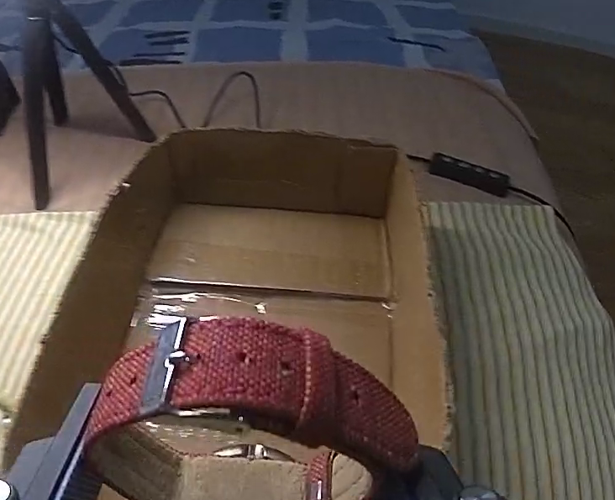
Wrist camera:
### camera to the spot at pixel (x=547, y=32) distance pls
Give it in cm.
I'd say 154.4 centimeters.

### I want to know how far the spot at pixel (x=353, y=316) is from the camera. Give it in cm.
Looks like 30.7 centimeters.

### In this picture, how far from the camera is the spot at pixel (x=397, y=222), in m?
It's 0.328 meters away.

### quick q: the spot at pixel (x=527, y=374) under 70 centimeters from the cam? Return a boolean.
true

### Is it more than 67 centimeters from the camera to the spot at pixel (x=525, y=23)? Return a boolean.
true

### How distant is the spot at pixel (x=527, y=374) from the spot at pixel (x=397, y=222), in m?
Best guess: 0.125 meters.

